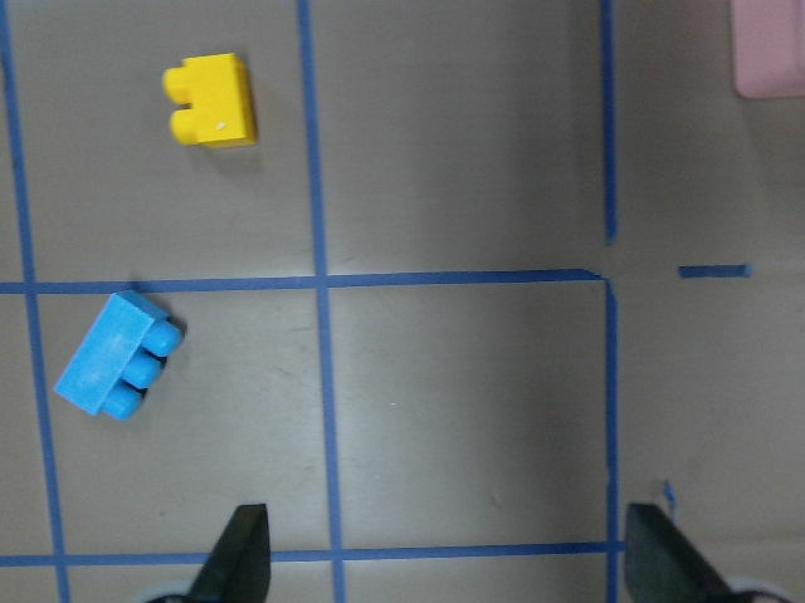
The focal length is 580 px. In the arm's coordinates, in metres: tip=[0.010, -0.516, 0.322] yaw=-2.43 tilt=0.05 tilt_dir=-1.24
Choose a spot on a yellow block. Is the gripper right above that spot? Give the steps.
Yellow block: at (210, 84)
Spot straight below the gripper: (416, 348)
Offset right in the picture ≈ -0.149 m
Offset up in the picture ≈ 0.207 m
Picture right, in the arm's axes = (cos(yaw), sin(yaw)) = (cos(-2.43), sin(-2.43)) = (-0.757, -0.653)
Picture up, in the arm's axes = (-sin(yaw), cos(yaw)) = (0.653, -0.757)
Move = offset right × picture right + offset up × picture up = -0.149 × (-0.757, -0.653) + 0.207 × (0.653, -0.757) = (0.248, -0.059) m
Target = tip + move = (0.010, -0.516) + (0.248, -0.059) = (0.258, -0.575) m
Distance to move = √(0.248² + (-0.059)²) = 0.255 m
Lined up (within 0.02 m)? 0.255 ≥ 0.02, so no
